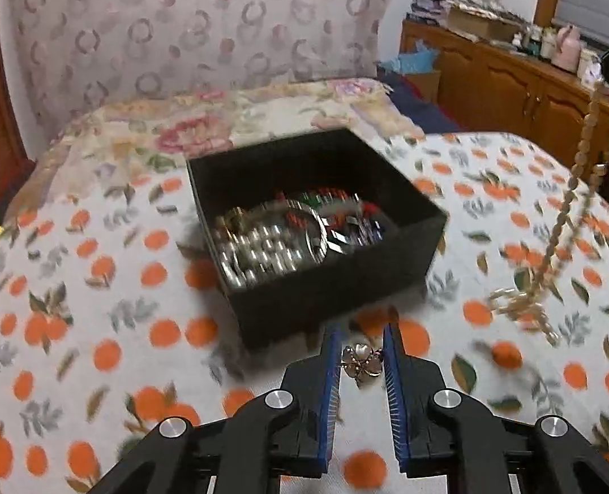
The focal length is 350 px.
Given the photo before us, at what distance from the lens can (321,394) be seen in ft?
0.28

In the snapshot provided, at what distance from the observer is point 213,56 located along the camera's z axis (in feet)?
5.70

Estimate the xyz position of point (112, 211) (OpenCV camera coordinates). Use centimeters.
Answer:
(-17.7, -3.2, 28.4)

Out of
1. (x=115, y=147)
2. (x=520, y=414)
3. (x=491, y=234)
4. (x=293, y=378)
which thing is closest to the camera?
(x=293, y=378)

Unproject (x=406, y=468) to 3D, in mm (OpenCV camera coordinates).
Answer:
(20, 49, 63)

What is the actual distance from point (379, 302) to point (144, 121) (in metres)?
1.20

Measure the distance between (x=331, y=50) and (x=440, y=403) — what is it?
2.19m

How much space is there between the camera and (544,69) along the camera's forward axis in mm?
1106

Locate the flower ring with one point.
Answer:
(361,361)

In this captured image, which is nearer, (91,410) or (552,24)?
(91,410)

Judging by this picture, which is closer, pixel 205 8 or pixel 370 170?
pixel 370 170

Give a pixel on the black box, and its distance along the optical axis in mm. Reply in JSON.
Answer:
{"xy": [392, 251], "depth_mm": 182}

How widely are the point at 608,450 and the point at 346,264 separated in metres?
0.20

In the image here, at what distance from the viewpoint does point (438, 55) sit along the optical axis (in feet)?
5.43

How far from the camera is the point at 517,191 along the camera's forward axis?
0.31 meters

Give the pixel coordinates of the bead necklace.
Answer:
(567, 206)

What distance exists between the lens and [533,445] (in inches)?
2.18

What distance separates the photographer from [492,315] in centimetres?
20.2

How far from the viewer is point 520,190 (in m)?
0.31

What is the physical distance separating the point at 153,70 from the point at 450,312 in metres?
2.04
